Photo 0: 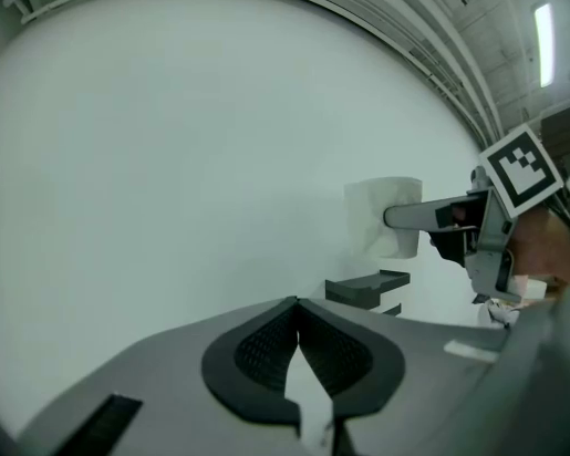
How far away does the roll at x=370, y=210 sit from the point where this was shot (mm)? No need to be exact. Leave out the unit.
202
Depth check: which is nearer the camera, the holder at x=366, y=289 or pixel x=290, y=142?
holder at x=366, y=289
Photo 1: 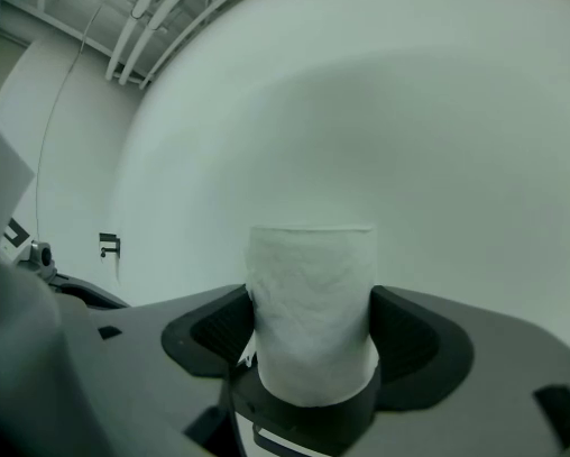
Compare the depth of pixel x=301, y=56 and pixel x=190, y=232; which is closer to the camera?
pixel x=301, y=56
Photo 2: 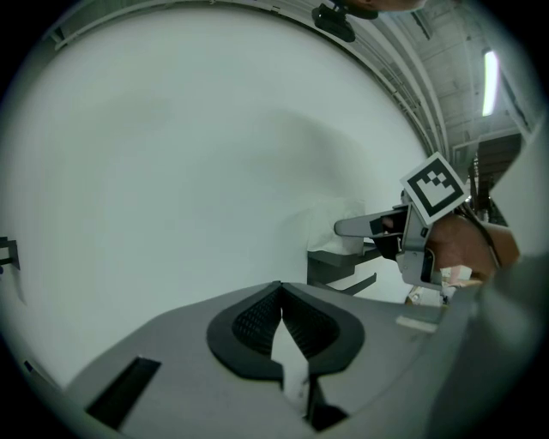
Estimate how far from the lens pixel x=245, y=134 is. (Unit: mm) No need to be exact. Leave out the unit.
223
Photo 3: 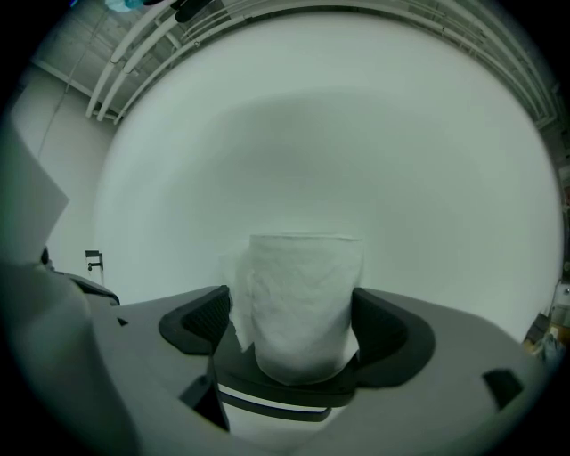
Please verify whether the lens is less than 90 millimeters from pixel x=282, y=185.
No.
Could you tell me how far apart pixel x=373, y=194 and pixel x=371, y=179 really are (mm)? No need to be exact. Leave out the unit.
17
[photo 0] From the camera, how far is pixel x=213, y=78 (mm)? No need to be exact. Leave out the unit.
300
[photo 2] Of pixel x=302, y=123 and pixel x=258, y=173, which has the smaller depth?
pixel x=258, y=173
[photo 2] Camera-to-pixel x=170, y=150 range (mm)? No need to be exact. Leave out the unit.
174
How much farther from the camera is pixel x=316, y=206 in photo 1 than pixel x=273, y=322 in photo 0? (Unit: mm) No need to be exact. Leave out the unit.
73
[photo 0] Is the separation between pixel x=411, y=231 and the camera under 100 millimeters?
No.
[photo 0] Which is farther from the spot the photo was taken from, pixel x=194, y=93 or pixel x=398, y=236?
pixel x=194, y=93
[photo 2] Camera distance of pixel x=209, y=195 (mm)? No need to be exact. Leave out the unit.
202
